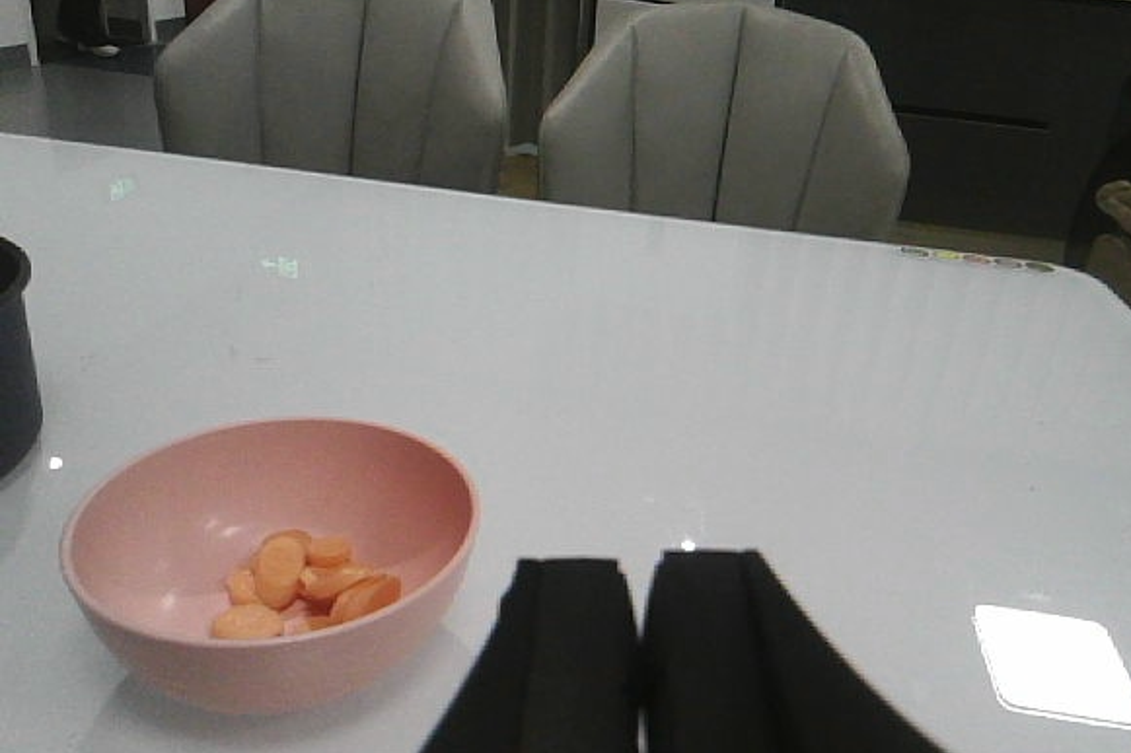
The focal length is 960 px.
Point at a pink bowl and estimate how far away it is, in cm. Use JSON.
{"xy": [152, 541], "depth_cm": 34.7}
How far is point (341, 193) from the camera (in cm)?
87.7
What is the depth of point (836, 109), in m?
1.233
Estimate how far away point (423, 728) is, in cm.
32.9
